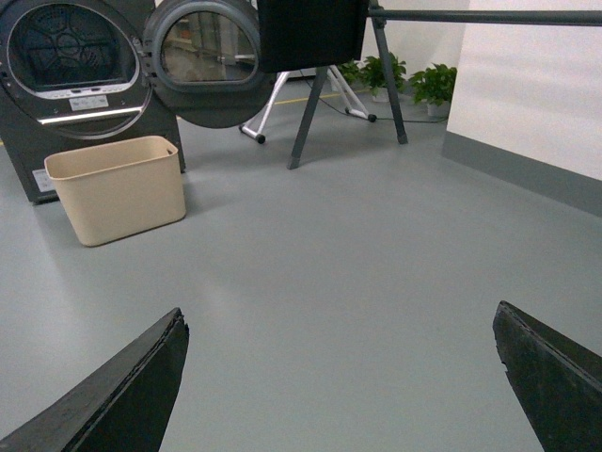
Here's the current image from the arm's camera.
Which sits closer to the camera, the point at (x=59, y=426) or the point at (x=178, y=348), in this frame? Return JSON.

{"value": "point at (x=59, y=426)"}

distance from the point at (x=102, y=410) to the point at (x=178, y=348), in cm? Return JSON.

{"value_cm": 2.8}

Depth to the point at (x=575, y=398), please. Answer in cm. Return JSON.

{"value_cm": 7.4}

